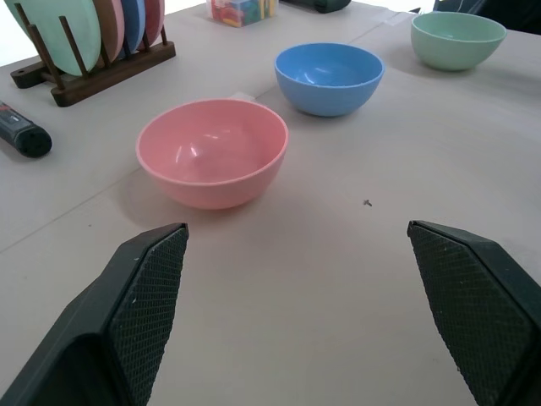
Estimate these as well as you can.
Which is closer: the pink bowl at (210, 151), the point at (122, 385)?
The point at (122, 385)
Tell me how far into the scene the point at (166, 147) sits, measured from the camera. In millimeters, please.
Roughly 324 mm
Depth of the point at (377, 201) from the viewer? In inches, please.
Roughly 12.0 in
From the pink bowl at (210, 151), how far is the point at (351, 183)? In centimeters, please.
Roughly 14.6 cm
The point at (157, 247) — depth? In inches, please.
Roughly 3.1 in
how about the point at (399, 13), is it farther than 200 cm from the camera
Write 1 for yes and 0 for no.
0
